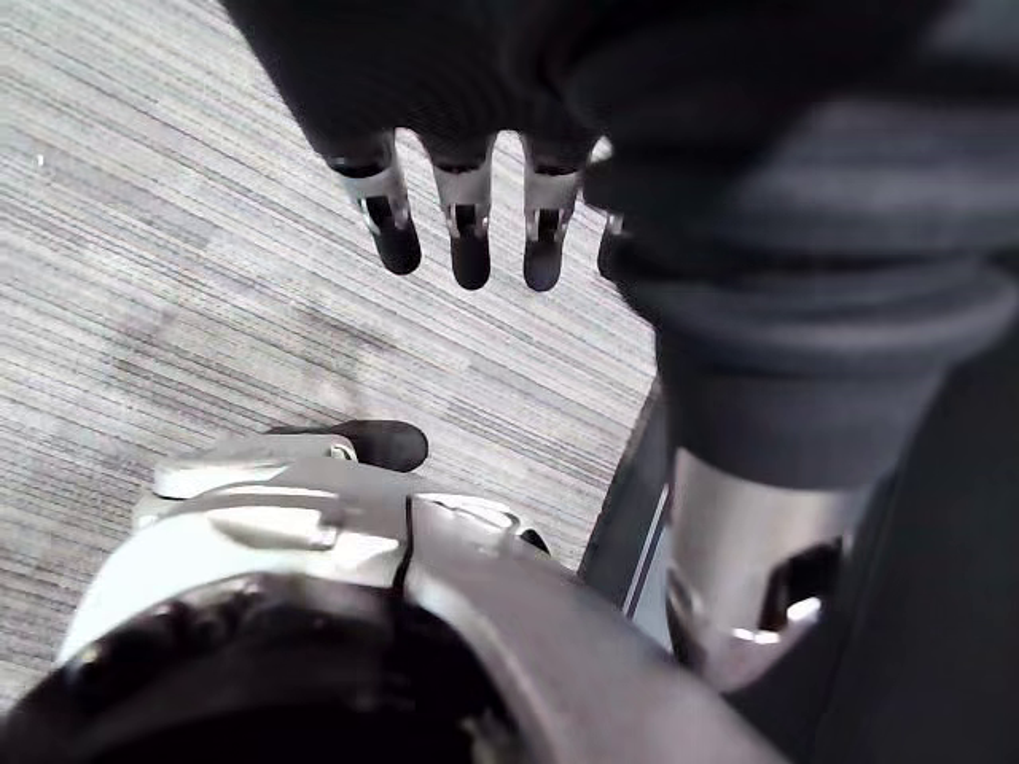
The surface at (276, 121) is 0.0 centimeters above the floor.
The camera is 60.6 centimeters above the floor.
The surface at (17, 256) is 0.0 centimeters above the floor.
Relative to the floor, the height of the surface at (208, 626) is 48.9 centimeters.
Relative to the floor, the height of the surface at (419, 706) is 51.8 centimeters.
